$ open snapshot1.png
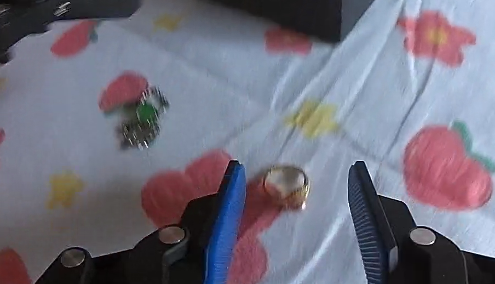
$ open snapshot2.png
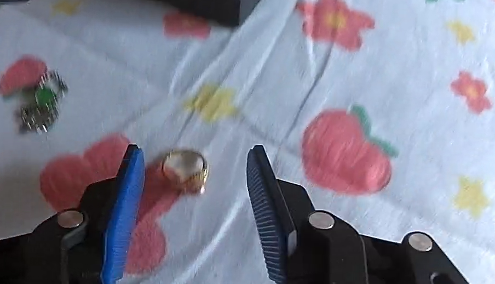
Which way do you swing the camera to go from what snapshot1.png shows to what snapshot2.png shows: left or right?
Right.
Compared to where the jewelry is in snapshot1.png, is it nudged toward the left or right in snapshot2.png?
Left.
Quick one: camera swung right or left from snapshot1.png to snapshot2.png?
Right.
